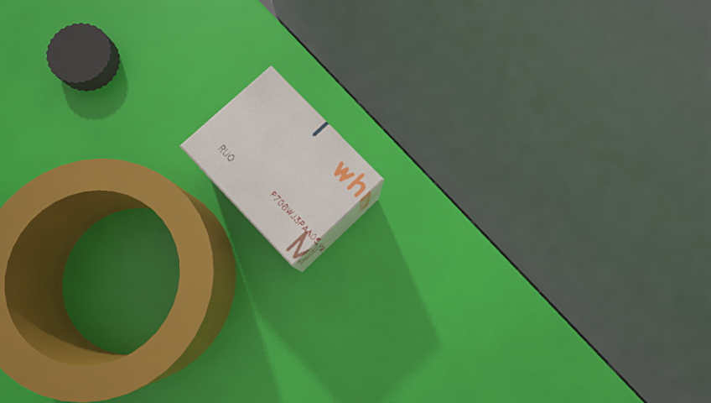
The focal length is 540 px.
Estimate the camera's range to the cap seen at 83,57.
Roughly 29.3 cm
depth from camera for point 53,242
Roughly 26.6 cm
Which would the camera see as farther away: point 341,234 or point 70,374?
Point 341,234
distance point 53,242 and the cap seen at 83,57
Roughly 10.1 cm
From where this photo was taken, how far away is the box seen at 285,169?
Roughly 24.3 cm
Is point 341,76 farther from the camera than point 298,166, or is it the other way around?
Point 341,76
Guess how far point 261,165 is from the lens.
Roughly 24.3 cm
